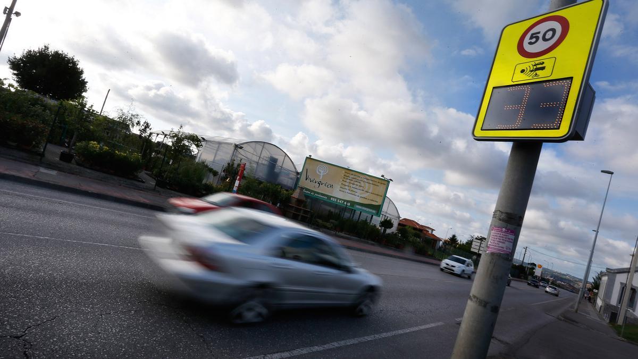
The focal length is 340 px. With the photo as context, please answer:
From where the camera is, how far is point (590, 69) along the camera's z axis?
347cm

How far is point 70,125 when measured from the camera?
66.4ft

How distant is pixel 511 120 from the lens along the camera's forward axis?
159 inches

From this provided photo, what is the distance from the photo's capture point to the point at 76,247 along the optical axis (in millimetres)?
5895

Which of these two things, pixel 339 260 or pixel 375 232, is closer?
pixel 339 260

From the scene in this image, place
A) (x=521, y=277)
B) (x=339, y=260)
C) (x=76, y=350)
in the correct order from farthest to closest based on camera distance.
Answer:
(x=521, y=277) → (x=339, y=260) → (x=76, y=350)

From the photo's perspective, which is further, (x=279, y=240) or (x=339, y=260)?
(x=339, y=260)

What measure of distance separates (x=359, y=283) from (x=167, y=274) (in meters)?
3.27

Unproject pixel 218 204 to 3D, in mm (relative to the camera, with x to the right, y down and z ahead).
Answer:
(-2718, 674, 9172)

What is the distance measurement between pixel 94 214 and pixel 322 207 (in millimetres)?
25167

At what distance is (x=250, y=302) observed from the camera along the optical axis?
4461mm

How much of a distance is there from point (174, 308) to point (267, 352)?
1466 mm

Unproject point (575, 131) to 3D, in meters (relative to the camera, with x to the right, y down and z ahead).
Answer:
(2.62, -0.49, 3.47)

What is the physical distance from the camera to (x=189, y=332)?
3.94 m

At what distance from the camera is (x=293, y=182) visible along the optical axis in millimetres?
32250

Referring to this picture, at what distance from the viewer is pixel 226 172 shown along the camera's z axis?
90.2ft

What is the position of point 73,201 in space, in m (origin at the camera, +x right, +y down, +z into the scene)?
(-7.46, 0.68, 10.34)

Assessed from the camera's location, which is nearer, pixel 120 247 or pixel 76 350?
pixel 76 350

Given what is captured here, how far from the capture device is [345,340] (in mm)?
5016

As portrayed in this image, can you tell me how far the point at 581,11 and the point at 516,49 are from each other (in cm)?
71

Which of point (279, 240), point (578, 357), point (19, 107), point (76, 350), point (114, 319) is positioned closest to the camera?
point (76, 350)

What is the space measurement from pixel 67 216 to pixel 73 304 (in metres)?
5.42

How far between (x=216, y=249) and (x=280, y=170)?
89.4 ft
